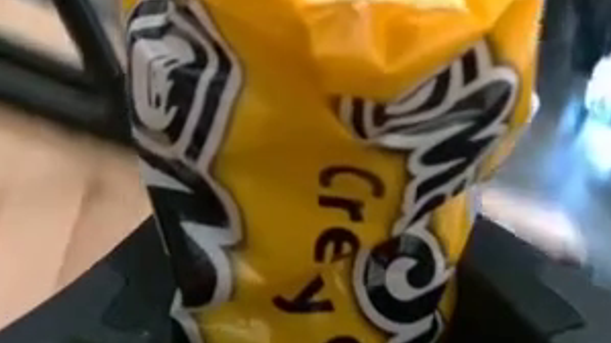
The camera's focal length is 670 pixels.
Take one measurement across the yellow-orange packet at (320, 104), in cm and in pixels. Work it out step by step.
True size ≈ 4.3 cm
Edges: (129, 104), (536, 104)
Size in pixels = 536 − 129 = 407 px
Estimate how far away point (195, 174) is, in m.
0.069
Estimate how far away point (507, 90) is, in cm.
6.6
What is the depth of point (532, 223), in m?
0.728
